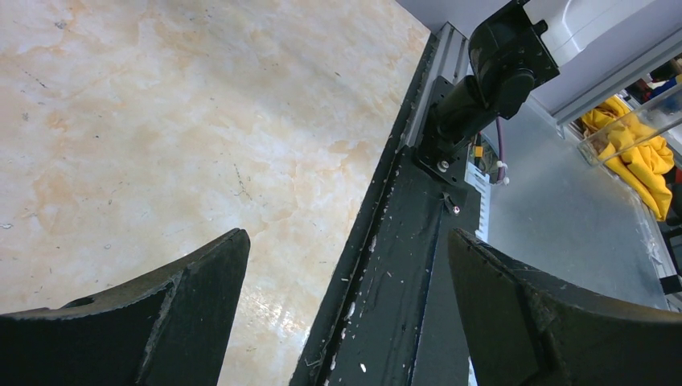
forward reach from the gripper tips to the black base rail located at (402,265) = 6.6 cm
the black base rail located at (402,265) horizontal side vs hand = right
